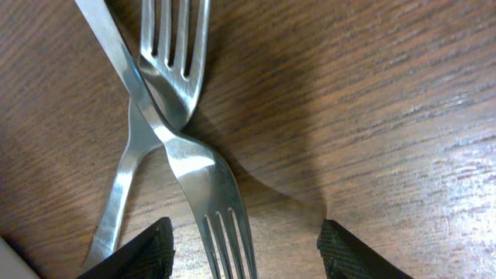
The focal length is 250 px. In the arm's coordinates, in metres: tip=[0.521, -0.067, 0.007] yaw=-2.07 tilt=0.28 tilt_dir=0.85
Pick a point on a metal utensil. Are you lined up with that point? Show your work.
Metal utensil: pixel (198, 166)
Where the gripper would land: (253, 211)
Gap right in the image: about -0.021 m
Gap up in the image: about 0.020 m
Image right, in the arm's axes = (cos(yaw), sin(yaw)) = (cos(-2.07), sin(-2.07)) = (-0.479, -0.878)
Image up, in the arm's axes = (-sin(yaw), cos(yaw)) = (0.878, -0.479)
Move = gap right * image right + gap up * image up = -0.021 * (-0.479, -0.878) + 0.020 * (0.878, -0.479) = (0.028, 0.009) m
Goal = tip + move = (0.521, -0.067) + (0.028, 0.009) = (0.549, -0.058) m
Length of the move = sqrt(0.028^2 + 0.009^2) = 0.029 m
Lined up (within 0.02 m)? 0.029 >= 0.02, so no
